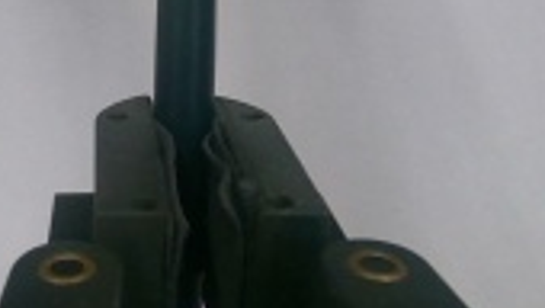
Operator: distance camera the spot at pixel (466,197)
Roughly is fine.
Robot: about 9 inches
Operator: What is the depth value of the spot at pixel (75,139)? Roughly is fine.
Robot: about 8 inches
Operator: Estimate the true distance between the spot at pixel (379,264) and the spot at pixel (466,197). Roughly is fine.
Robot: about 7 inches
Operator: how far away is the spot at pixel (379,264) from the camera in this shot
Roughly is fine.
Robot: about 3 inches
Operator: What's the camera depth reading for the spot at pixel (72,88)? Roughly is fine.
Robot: about 8 inches
